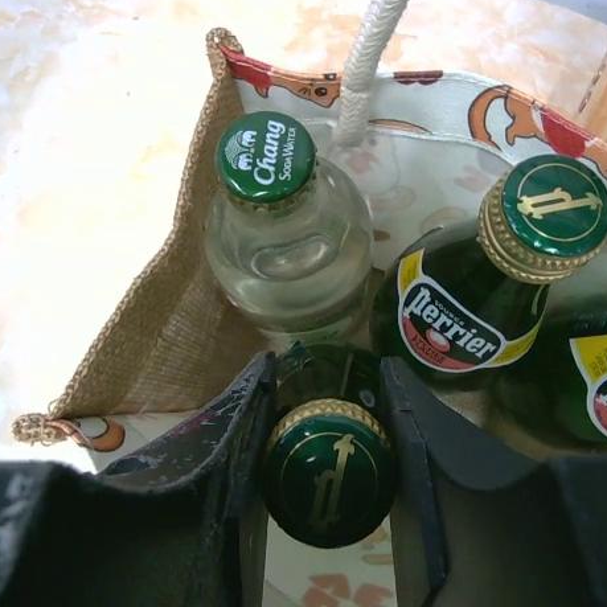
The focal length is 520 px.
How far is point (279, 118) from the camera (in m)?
0.138
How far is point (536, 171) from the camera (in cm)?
11.5
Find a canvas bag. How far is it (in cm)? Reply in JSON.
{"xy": [441, 134], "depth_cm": 18.7}
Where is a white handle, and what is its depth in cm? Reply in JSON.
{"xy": [378, 19], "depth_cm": 13.6}
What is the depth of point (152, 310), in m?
0.158
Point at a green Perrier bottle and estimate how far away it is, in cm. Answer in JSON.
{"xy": [328, 462], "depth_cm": 9.6}
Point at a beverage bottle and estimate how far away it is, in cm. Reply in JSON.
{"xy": [287, 220], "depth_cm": 14.9}
